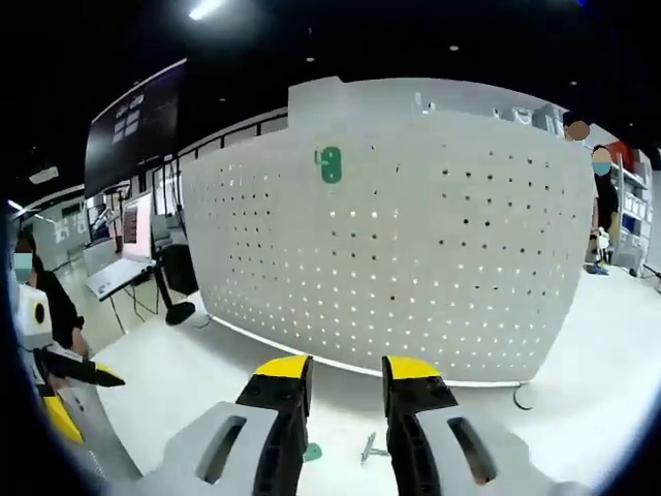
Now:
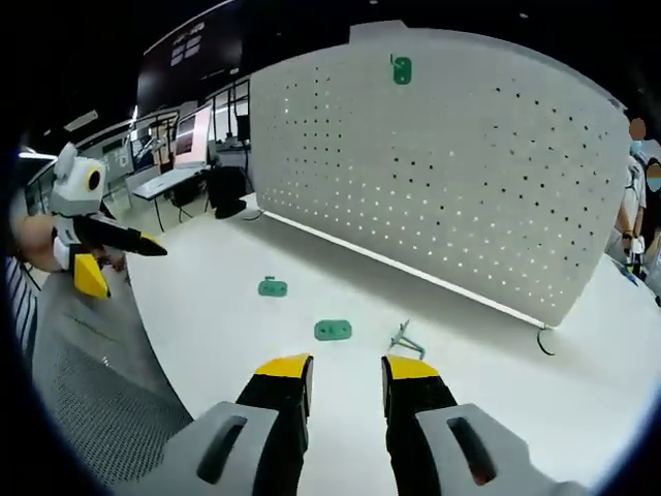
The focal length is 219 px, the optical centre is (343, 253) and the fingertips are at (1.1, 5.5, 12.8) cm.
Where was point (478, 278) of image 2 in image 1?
[445, 358]
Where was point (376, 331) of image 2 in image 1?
[344, 447]
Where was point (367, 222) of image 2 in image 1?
[314, 321]
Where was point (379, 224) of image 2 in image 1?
[327, 322]
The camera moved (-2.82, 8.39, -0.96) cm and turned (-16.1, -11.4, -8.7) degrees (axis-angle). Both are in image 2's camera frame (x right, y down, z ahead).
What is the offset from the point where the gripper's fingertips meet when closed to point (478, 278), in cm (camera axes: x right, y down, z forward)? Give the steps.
In image 1: (445, 358)
Lens distortion: too large to triangulate
Estimated depth: about 28.7 cm
Right of the camera: about 20.6 cm
Down from the camera: about 3.8 cm
From the fingertips = (right, down, depth) - fingertips = (20.6, 3.8, 28.7) - (1.1, 5.5, 12.8) = (19.5, -1.7, 15.9) cm
Between the fingers? no
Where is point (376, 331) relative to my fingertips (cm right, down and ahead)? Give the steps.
In image 1: (344, 447)
Lens distortion: too large to triangulate
Estimated depth: about 25.9 cm
Right of the camera: about 4.1 cm
Down from the camera: about 9.6 cm
From the fingertips = (right, down, depth) - fingertips = (4.1, 9.6, 25.9) - (1.1, 5.5, 12.8) = (3.0, 4.1, 13.1) cm
Between the fingers? no
